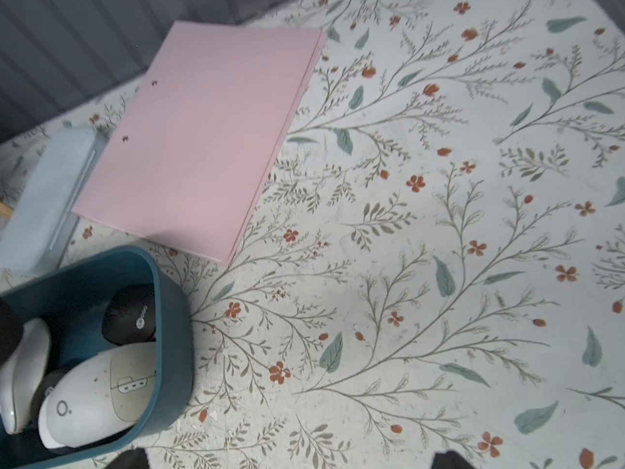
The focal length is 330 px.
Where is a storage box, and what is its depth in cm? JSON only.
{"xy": [172, 348], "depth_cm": 27.5}
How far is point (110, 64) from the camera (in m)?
0.506
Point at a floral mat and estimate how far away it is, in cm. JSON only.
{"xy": [496, 298], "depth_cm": 25.9}
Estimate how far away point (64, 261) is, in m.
0.420
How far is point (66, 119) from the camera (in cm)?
53.5
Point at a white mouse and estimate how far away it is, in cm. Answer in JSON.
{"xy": [97, 399], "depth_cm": 26.0}
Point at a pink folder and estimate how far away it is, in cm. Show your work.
Pixel: (193, 141)
Edge pixels: (150, 240), (242, 26)
Size in the image = sqrt((242 - 150)^2 + (240 - 26)^2) = 233 px
Actual size: about 30.7 cm
Distance from the camera = focal length * actual size / size in the image = 330 * 30.7 / 233 = 43.5 cm
